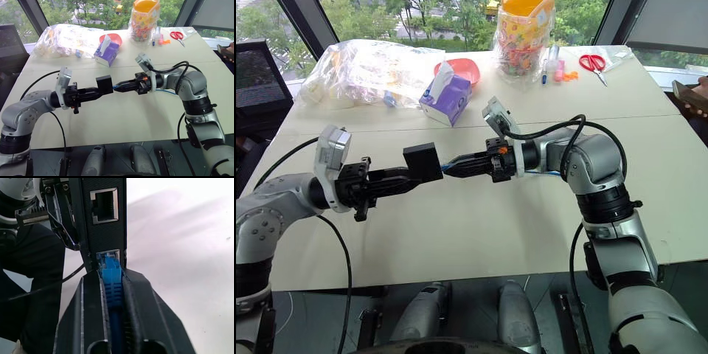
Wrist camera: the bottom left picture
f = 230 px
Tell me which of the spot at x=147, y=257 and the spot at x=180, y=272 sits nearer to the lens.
The spot at x=180, y=272 is closer to the camera.

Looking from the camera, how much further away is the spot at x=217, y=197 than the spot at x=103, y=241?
About 25.8 cm further away.

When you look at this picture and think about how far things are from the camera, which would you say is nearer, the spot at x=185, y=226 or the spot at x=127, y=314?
Closer: the spot at x=127, y=314

